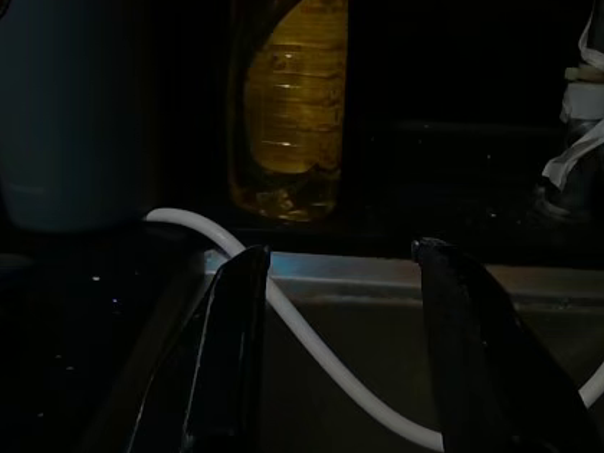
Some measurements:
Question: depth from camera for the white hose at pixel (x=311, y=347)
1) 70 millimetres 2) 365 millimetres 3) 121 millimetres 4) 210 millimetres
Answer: 2) 365 millimetres

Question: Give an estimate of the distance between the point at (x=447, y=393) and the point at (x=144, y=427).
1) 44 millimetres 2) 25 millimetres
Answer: 1) 44 millimetres

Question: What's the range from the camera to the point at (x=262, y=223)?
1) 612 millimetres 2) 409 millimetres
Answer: 2) 409 millimetres

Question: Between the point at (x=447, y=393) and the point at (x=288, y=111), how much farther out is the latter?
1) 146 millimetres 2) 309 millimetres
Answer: 2) 309 millimetres

